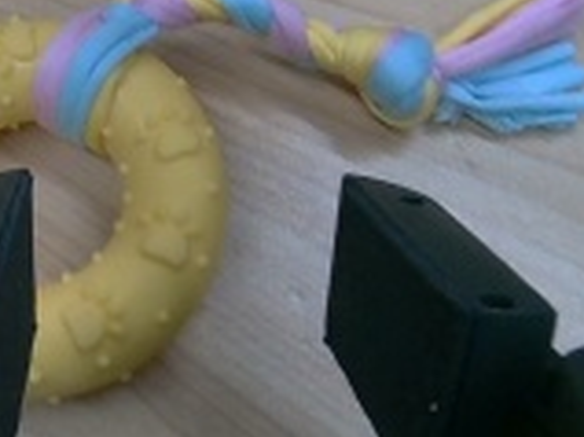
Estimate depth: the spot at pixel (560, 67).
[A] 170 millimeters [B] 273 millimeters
A
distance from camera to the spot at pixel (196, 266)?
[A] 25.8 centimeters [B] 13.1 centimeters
B
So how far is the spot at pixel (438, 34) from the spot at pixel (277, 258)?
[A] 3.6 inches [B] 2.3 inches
B
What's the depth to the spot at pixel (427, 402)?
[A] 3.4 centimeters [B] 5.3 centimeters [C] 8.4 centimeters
C
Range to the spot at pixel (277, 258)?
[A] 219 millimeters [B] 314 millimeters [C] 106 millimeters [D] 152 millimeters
D
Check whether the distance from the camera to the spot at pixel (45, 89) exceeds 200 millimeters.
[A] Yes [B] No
B
